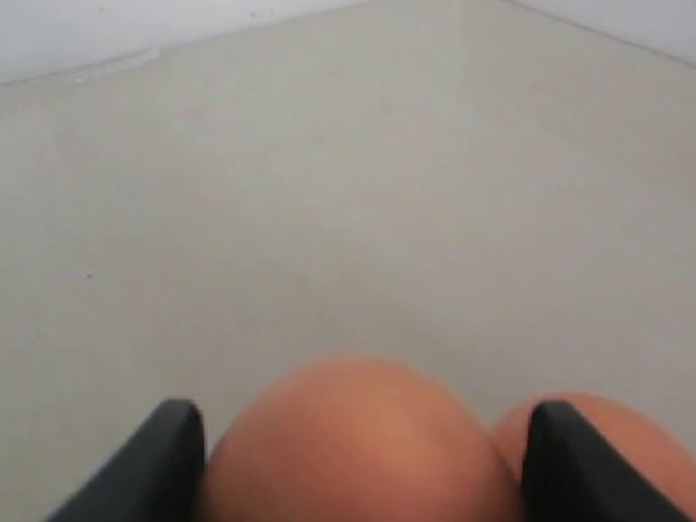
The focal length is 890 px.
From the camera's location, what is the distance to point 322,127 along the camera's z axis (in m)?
0.45

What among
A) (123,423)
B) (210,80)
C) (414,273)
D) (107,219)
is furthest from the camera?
(210,80)

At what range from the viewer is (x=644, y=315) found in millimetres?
282

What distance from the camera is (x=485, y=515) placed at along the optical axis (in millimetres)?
98

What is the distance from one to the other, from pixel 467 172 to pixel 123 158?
0.17 metres

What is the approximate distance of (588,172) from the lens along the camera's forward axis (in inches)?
14.62

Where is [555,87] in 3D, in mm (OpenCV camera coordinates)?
(107, -90, 455)

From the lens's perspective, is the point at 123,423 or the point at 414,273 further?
the point at 414,273

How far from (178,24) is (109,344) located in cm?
33.0

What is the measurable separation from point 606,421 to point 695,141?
0.27 meters

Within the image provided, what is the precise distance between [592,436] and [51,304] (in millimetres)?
264

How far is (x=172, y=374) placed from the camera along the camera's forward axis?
11.26 inches

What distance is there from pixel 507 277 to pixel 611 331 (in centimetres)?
4.5

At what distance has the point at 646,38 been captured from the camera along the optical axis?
0.48m

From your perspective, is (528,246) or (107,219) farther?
(107,219)

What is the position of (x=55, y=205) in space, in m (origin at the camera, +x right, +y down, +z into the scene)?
(-0.131, -0.025, 0.405)

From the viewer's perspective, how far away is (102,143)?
46.1 centimetres

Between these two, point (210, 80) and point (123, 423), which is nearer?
point (123, 423)

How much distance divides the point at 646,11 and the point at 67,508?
0.46 metres

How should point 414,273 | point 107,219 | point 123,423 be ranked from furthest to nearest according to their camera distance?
1. point 107,219
2. point 414,273
3. point 123,423

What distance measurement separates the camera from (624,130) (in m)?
0.40

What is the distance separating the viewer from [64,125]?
0.49m

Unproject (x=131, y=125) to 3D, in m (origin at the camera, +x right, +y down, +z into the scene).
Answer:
(-0.116, -0.073, 0.478)
